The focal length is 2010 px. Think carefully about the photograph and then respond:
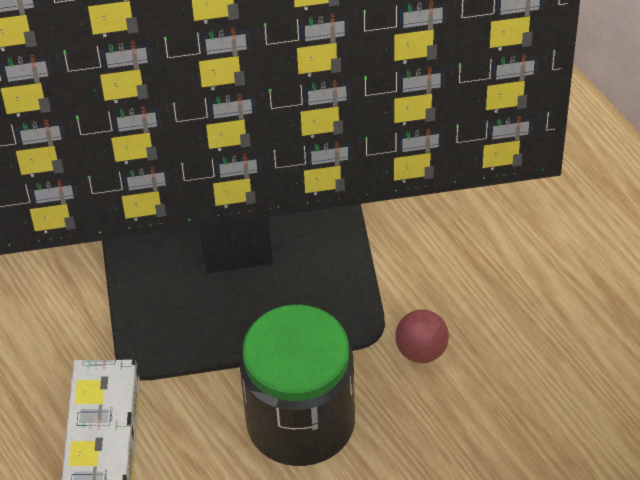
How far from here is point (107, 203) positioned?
1.544 meters

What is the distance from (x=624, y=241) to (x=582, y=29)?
41.3 cm

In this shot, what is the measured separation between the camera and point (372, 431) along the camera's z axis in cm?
157.2

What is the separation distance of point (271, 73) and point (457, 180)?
212 millimetres

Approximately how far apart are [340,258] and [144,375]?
19.2 centimetres

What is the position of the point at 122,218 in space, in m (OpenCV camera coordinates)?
(-0.154, -0.017, 1.562)

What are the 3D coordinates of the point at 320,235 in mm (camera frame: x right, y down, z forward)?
(0, -4, 1674)

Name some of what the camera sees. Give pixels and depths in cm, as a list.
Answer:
- monitor (260, 146): 151.7 cm

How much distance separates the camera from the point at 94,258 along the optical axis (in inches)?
66.11

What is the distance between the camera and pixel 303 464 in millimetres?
1547

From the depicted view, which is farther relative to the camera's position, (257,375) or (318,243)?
(318,243)

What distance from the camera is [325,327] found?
1.501 meters

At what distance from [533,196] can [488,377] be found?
0.187 m

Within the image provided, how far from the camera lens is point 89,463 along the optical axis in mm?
1519

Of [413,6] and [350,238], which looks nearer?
[413,6]

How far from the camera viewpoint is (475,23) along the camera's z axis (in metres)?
1.444

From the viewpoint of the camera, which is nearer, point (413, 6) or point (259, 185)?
point (413, 6)

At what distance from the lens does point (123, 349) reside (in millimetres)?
1612
